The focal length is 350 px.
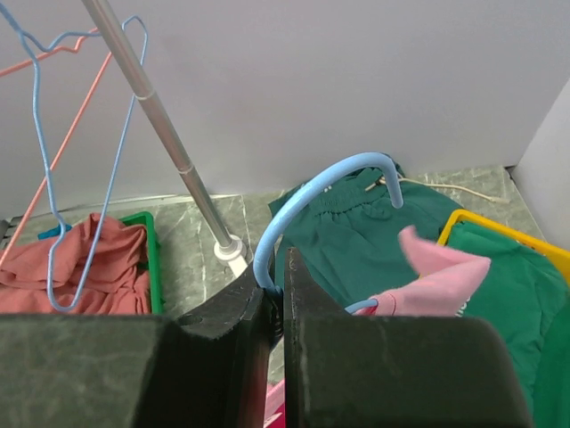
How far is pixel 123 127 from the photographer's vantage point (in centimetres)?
64.7

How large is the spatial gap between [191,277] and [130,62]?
42.7 cm

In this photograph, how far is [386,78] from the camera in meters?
0.578

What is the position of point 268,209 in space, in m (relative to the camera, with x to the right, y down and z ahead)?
(-0.049, -0.005, 0.745)

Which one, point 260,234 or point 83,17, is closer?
point 83,17

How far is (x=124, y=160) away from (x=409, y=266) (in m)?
0.592

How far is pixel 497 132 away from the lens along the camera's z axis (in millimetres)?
676

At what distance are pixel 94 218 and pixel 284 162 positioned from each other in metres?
0.378

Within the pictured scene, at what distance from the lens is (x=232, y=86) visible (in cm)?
58.4

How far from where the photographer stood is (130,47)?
33.9 cm

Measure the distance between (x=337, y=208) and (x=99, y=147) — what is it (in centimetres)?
48.1

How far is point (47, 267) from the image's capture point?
0.567 metres

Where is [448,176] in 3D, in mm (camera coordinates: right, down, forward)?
(334, -75, 742)

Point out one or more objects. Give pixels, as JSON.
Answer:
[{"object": "hanger", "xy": [355, 160]}]

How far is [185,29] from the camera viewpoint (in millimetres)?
506

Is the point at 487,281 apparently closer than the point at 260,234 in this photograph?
Yes

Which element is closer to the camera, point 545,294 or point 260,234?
point 545,294

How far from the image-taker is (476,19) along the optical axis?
1.646 ft
